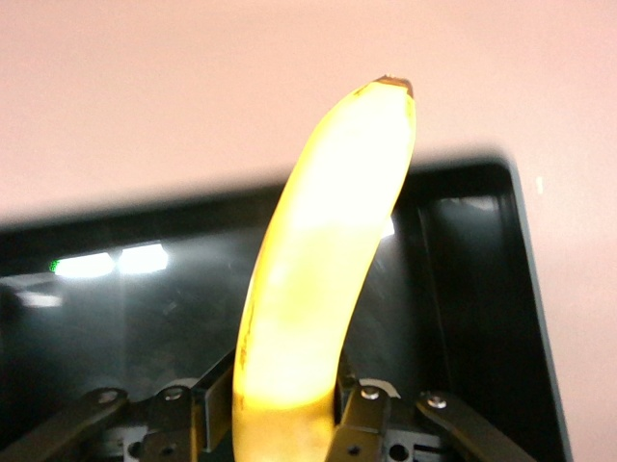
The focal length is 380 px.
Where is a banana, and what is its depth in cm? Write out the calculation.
Location: (345, 180)
Edges: (259, 253), (363, 282)
Size in pixels = sqrt((363 - 259)^2 + (282 - 253)^2) = 108 px
Actual size: about 3.2 cm
Depth = focal length * actual size / size in pixels = 380 * 3.2 / 108 = 11.3 cm
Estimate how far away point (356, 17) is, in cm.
27.3
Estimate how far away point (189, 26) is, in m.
0.262
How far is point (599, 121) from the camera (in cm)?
28.4
